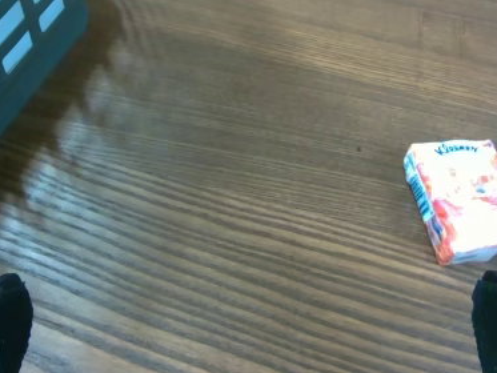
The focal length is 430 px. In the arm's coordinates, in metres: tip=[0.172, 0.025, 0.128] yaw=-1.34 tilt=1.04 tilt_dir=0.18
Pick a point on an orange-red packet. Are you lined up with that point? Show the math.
Orange-red packet: at (471, 208)
Where the gripper would land if lowered vertically: (223, 368)
Gap right in the image ≈ 0.136 m
Gap up in the image ≈ 0.080 m
Image right, in the arm's axes = (cos(yaw), sin(yaw)) = (cos(-1.34), sin(-1.34)) = (0.229, -0.973)
Image up, in the arm's axes = (-sin(yaw), cos(yaw)) = (0.973, 0.229)
Move = gap right × image right + gap up × image up = 0.136 × (0.229, -0.973) + 0.080 × (0.973, 0.229) = (0.109, -0.114) m
Target = tip + move = (0.172, 0.025) + (0.109, -0.114) = (0.281, -0.089) m
Distance to move = √(0.109² + (-0.114)²) = 0.158 m
Lined up (within 0.02 m)? 0.158 ≥ 0.02, so no
